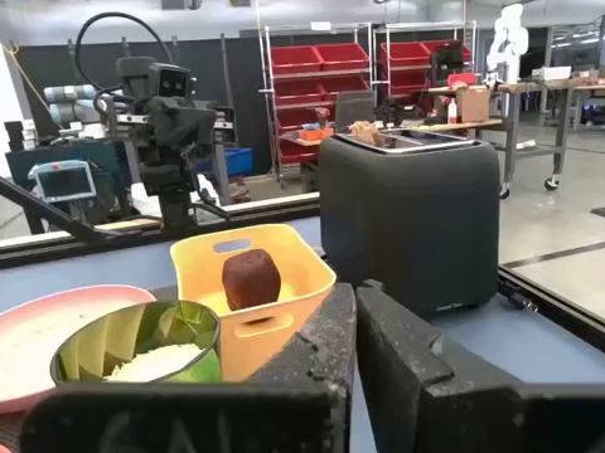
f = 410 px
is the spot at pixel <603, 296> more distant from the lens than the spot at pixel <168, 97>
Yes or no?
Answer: Yes.
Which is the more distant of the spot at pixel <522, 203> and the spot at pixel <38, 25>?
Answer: spot at pixel <38, 25>
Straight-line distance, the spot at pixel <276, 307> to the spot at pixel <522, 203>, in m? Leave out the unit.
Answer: 3.42
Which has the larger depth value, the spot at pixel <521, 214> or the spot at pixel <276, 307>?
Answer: spot at pixel <521, 214>
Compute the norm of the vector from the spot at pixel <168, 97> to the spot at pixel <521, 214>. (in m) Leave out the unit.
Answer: 3.04
